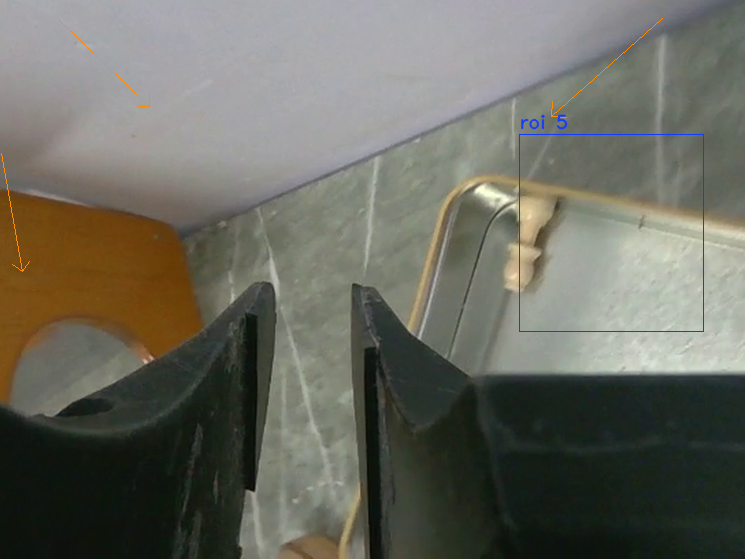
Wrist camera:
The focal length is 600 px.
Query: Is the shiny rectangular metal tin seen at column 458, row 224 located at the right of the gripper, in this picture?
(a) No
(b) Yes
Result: (b) Yes
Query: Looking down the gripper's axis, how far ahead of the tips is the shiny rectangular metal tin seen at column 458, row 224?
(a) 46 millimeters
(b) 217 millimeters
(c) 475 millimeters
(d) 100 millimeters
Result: (d) 100 millimeters
